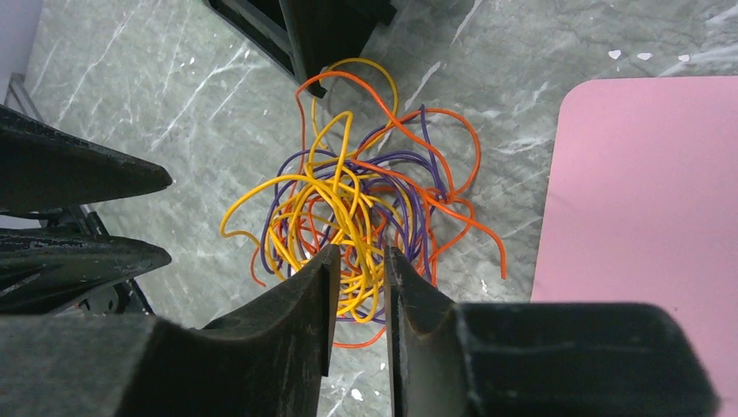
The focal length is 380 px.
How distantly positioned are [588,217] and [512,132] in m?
0.052

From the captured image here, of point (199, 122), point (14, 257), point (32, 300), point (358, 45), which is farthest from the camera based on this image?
point (199, 122)

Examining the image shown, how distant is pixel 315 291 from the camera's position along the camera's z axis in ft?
0.317

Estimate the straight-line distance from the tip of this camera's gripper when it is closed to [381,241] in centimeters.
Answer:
6.3

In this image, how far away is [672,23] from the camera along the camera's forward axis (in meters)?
0.150

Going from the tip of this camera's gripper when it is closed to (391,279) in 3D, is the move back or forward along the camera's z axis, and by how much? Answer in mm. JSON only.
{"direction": "back", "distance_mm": 46}

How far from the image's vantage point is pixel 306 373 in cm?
7.5

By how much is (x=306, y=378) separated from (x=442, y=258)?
0.136 meters

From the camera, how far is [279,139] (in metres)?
0.262

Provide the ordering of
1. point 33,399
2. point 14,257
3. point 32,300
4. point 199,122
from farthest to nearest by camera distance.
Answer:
point 199,122 → point 32,300 → point 14,257 → point 33,399

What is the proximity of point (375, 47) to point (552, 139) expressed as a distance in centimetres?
11.3

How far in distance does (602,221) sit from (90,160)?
21.6cm

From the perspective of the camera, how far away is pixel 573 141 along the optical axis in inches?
6.56

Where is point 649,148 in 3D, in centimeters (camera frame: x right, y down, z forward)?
(11.2, -2.4, 15.3)

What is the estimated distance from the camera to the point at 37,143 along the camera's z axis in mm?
140

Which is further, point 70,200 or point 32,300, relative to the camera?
point 70,200

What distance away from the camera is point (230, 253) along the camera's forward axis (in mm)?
291

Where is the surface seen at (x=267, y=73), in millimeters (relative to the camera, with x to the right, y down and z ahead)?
(-77, -95, 267)

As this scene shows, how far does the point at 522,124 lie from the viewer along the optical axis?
0.592 ft

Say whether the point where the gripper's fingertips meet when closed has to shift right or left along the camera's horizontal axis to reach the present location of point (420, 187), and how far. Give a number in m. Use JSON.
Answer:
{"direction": "right", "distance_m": 0.030}

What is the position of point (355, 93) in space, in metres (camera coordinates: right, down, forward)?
(-0.012, -0.069, 0.229)

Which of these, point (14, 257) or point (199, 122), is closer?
point (14, 257)

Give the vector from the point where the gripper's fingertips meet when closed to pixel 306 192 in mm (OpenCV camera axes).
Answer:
(-29, -26, 43)

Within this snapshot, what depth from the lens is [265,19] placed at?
0.671 ft

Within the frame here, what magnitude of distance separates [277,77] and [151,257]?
15.7 cm

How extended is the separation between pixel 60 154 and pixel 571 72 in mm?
216

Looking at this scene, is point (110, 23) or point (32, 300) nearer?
point (32, 300)
